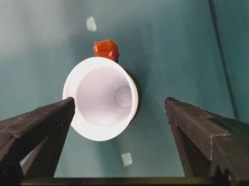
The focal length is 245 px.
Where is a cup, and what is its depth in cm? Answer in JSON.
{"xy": [101, 101], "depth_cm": 29.2}
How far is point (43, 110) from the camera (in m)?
0.092
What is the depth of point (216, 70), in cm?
31.7
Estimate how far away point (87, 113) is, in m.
0.267
